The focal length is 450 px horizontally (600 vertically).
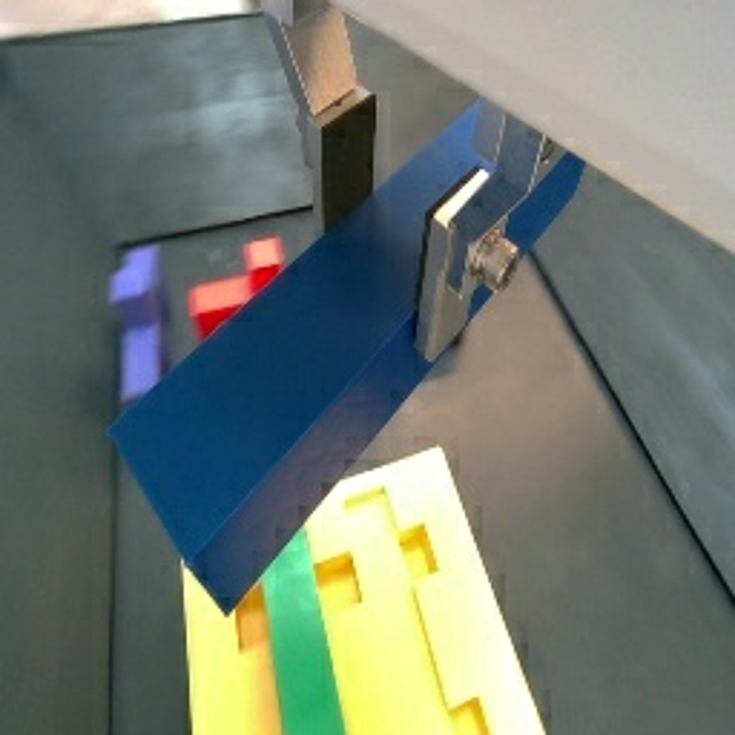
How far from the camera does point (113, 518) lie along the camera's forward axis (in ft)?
1.383

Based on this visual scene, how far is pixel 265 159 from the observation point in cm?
62.3

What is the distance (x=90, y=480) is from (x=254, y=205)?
34.5 cm

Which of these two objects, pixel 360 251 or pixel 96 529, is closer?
pixel 360 251

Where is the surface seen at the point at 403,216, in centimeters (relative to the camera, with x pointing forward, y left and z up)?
(16.7, -1.6, 4.3)

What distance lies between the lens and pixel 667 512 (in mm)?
448

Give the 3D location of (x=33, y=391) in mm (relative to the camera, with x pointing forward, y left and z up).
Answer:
(403, 295, -14)

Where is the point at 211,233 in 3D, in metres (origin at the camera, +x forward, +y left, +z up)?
(0.617, 0.203, 0.141)

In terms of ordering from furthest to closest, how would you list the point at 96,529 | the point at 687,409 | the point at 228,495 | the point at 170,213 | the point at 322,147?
the point at 170,213 > the point at 687,409 > the point at 96,529 > the point at 322,147 > the point at 228,495

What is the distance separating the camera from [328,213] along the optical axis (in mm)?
163

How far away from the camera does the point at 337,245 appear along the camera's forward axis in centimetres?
15.8

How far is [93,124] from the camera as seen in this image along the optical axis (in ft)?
1.848

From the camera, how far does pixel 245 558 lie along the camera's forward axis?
0.126 meters

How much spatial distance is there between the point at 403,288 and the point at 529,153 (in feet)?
0.175

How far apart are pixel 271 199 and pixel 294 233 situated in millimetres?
52

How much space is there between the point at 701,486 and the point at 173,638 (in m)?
0.504

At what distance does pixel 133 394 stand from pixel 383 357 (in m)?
0.342

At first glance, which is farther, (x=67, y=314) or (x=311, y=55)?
(x=67, y=314)

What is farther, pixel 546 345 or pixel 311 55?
pixel 546 345

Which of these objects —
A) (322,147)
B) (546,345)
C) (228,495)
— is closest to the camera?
(228,495)

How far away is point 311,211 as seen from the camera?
648 mm

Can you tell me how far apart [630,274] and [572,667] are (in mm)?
375

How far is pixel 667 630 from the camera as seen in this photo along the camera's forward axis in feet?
1.296
